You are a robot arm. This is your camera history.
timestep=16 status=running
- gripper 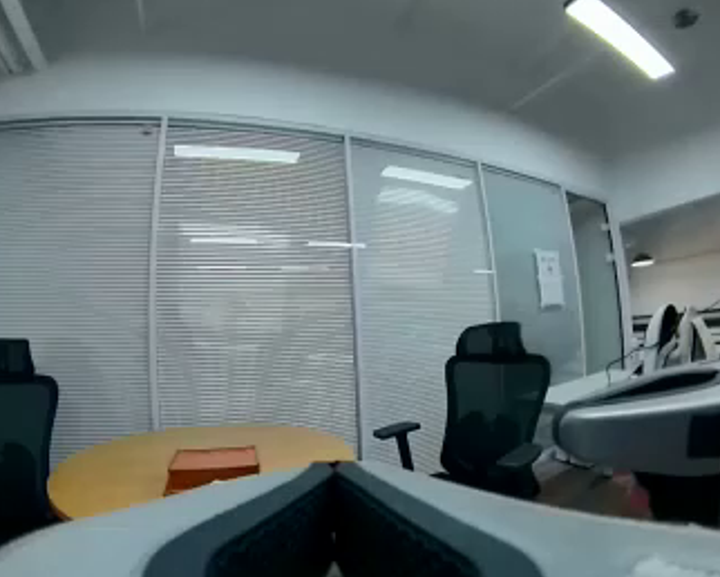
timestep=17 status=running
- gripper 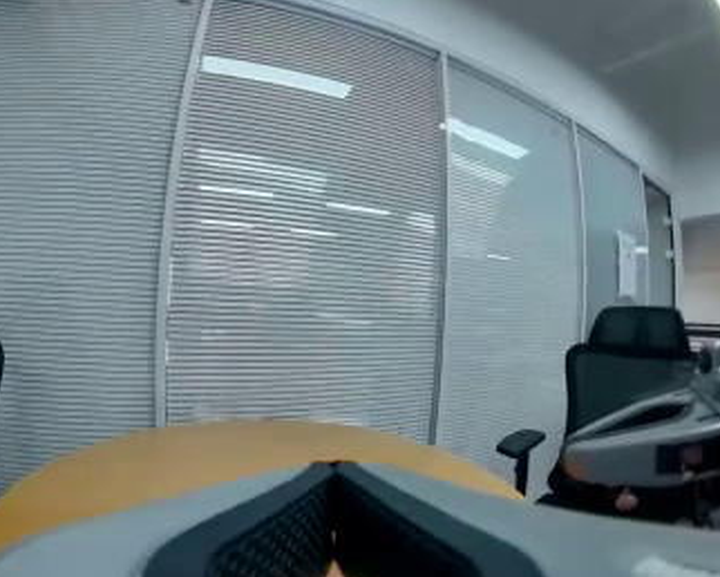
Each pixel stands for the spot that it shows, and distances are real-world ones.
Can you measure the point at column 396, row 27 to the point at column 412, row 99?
1.3 ft
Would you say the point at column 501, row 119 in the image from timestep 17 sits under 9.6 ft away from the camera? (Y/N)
Y
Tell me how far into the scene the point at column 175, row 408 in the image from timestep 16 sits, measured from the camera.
4.9 ft
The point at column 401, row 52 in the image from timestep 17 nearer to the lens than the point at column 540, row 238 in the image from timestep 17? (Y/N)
Y
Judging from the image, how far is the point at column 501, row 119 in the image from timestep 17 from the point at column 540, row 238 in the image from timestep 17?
2.3 ft
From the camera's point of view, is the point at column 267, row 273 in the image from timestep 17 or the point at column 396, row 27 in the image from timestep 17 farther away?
the point at column 396, row 27 in the image from timestep 17
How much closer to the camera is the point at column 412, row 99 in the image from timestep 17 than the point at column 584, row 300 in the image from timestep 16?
5.3 ft
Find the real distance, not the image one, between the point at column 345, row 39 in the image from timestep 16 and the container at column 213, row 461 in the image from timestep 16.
9.1 ft
